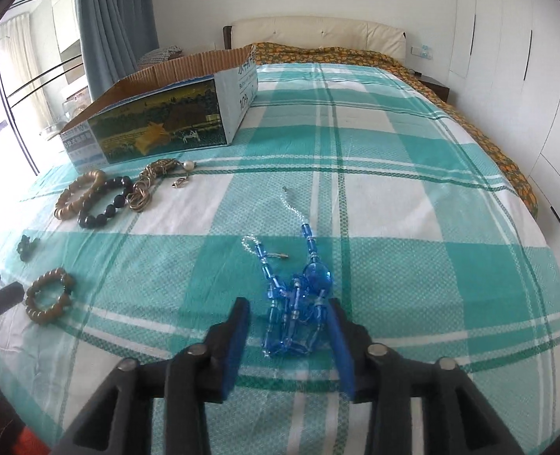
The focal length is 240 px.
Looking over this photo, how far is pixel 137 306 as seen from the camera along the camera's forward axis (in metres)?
0.131

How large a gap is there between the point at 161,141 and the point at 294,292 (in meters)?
0.234

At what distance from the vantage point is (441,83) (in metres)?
1.741

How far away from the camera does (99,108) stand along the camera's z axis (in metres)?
0.302

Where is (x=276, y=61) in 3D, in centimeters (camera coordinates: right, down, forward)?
(-3.8, -135.3, 162.4)

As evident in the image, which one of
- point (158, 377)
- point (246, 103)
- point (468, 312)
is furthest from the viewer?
point (246, 103)

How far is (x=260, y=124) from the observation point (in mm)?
286

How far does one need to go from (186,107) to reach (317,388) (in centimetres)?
26.2

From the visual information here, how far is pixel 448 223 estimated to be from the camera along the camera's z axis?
0.157m

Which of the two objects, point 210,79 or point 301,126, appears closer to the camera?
point 210,79

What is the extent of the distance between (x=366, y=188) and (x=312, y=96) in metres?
0.249

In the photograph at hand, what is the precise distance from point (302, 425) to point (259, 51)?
2234 millimetres

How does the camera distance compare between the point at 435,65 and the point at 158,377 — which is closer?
the point at 158,377

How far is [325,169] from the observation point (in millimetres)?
210

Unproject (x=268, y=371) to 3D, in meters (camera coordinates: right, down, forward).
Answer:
(-0.006, 0.071, 0.104)

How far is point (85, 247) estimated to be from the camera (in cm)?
17.0

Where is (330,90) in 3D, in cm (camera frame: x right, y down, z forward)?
(8.7, -24.7, 37.5)

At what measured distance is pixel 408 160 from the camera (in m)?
0.217

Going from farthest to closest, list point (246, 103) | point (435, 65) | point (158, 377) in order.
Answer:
point (435, 65)
point (246, 103)
point (158, 377)

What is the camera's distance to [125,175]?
9.53 inches

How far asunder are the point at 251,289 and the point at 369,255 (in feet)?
0.250

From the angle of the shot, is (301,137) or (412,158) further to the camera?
(301,137)

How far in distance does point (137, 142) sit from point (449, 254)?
0.336 meters
